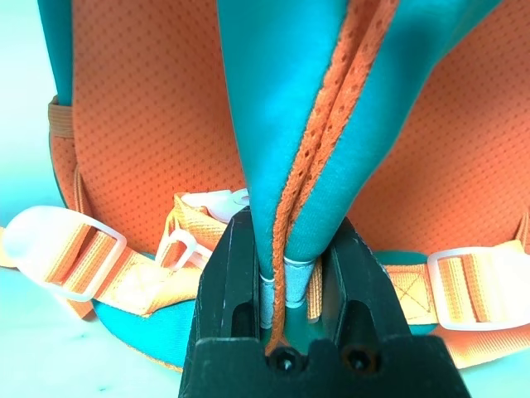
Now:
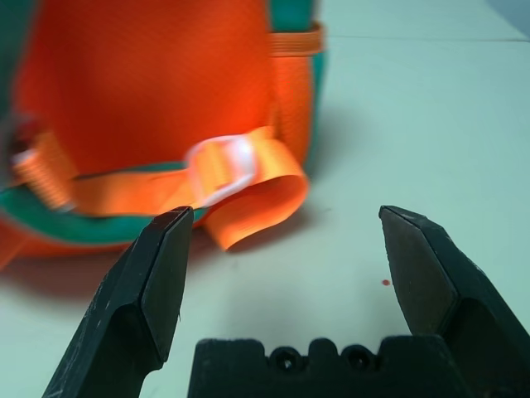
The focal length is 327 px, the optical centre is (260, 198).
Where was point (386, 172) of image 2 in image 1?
out of view
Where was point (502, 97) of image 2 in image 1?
out of view
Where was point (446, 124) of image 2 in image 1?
out of view
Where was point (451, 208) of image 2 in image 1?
out of view
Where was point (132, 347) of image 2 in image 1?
on the gripper
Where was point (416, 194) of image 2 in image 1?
out of view
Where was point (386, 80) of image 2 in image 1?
out of view
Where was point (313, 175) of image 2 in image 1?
hidden
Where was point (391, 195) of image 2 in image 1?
out of view
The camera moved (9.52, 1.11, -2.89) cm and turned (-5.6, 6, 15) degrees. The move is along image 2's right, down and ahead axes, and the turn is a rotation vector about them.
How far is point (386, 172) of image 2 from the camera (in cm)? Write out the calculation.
Same point in image 1: out of view, so can't triangulate
Depth by eye: about 27.4 cm
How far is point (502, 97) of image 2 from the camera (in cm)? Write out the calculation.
Same point in image 1: out of view, so can't triangulate
Depth by eye: about 35.2 cm
